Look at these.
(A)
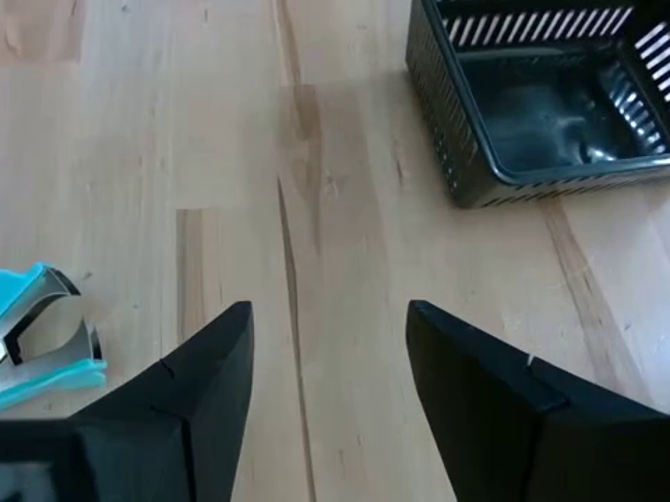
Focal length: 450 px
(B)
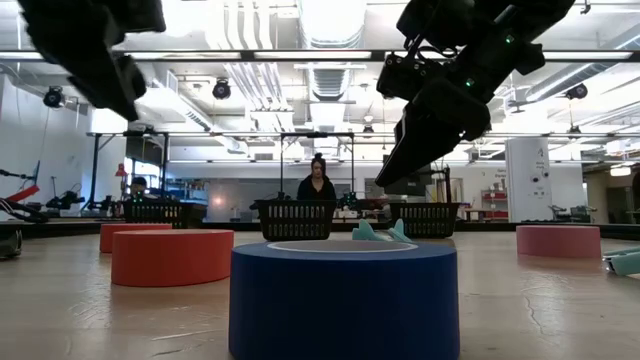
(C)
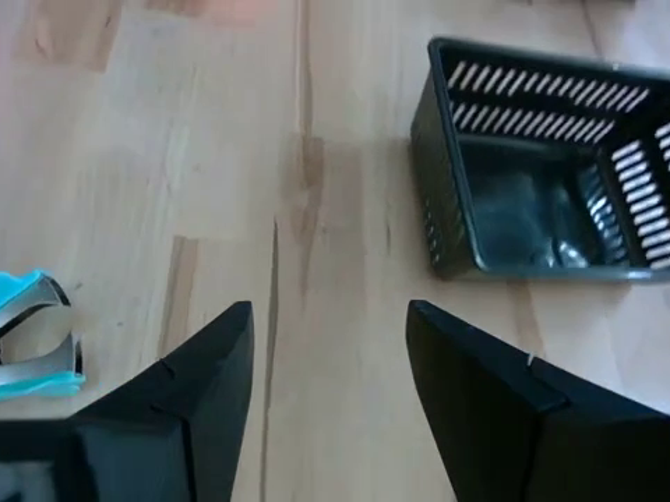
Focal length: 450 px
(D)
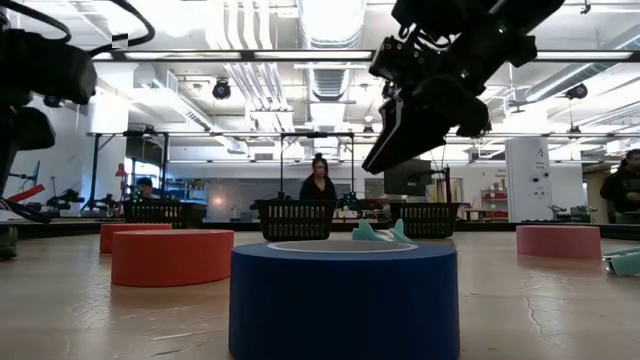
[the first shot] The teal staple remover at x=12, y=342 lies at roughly 5.8 inches from the camera.
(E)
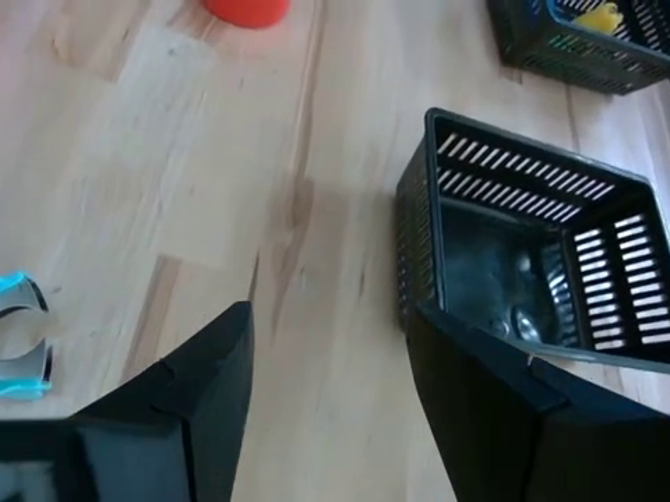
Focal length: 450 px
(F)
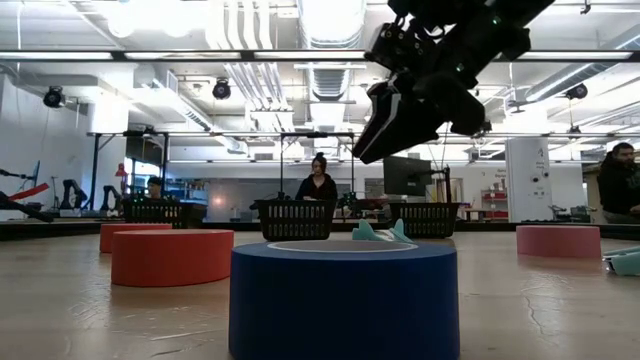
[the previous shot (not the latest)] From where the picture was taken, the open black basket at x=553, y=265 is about 11.6 inches away.
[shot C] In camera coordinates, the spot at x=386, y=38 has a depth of 10.9 inches.
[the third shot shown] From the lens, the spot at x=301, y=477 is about 6.8 inches away.
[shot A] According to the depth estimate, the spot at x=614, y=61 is 10.1 inches from the camera.
